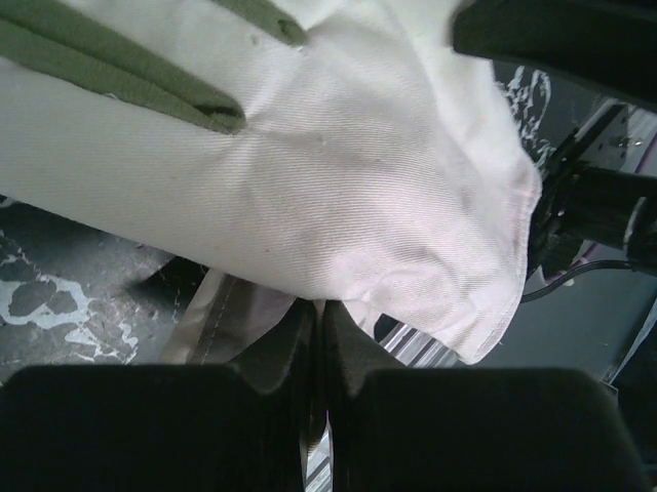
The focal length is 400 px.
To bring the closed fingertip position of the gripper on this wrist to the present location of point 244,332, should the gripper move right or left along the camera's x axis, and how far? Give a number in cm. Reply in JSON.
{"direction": "left", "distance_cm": 2.5}

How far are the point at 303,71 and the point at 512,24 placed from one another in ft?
0.234

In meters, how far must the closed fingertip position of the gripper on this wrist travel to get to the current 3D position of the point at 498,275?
0.076

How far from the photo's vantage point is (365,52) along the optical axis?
13.0cm

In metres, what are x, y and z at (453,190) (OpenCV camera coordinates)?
(0.048, -0.022, 0.145)

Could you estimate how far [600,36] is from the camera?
11.8cm

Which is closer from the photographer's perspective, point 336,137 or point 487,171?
point 336,137

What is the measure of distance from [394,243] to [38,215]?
126mm

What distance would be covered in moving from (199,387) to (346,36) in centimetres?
12.4

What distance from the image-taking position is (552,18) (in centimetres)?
12.2

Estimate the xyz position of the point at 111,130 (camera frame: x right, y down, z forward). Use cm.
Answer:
(-5.1, -2.9, 9.8)

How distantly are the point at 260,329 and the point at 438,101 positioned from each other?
4.19 inches

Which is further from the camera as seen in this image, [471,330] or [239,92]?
[471,330]

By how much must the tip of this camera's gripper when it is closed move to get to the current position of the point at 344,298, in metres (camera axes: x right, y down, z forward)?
(0.008, -0.003, -0.022)

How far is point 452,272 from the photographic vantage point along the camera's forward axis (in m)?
0.150

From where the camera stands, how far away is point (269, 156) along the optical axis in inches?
4.44

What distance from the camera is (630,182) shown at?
1.021 feet

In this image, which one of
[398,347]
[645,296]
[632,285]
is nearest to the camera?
[398,347]

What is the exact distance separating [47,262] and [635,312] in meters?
0.787

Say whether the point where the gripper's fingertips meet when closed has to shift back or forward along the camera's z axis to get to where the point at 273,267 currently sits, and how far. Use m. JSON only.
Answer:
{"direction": "back", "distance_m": 0.035}

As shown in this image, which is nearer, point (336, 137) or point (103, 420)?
point (103, 420)

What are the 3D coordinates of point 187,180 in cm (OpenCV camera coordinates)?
(-3.5, -1.8, 10.4)

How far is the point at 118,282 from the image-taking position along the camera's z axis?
167 mm

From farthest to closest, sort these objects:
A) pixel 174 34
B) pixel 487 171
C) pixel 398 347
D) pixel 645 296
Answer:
1. pixel 645 296
2. pixel 398 347
3. pixel 487 171
4. pixel 174 34

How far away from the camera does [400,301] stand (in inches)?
5.68

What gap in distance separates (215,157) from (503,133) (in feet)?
0.461

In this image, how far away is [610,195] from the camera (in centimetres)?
31.7
